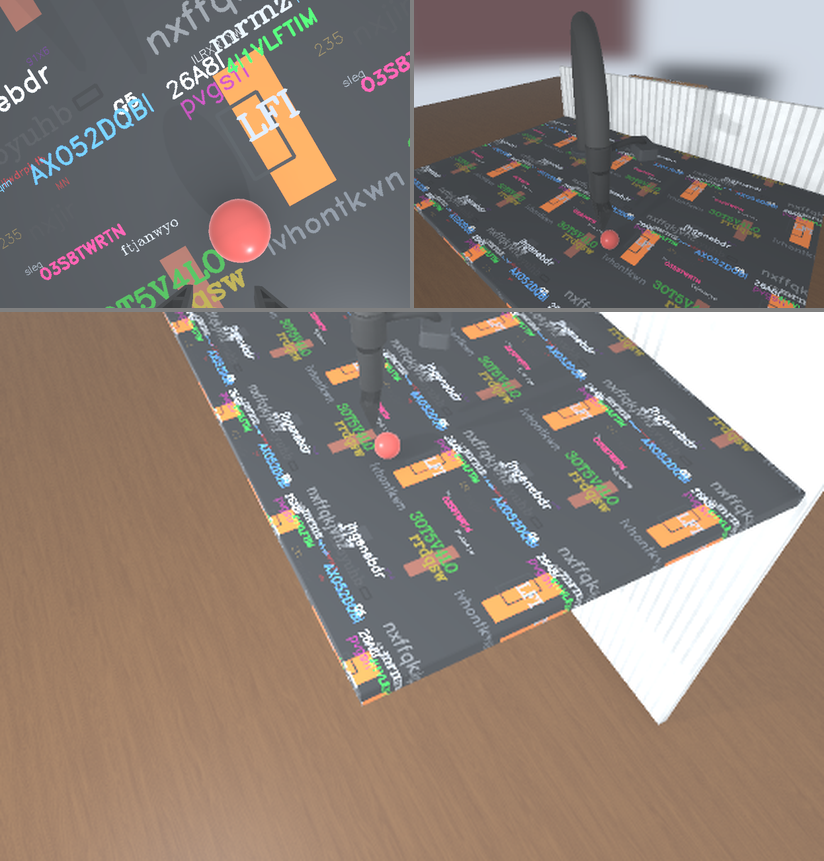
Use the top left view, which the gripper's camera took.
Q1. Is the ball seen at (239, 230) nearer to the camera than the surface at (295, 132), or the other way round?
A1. The ball seen at (239, 230)

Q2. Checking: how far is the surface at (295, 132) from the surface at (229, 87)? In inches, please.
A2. 2.1 inches

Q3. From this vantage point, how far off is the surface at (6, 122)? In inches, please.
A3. 8.8 inches

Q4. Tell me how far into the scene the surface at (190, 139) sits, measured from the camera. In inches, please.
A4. 8.4 inches

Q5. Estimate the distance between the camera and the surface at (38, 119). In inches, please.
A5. 8.7 inches

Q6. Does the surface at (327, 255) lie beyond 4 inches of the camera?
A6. Yes

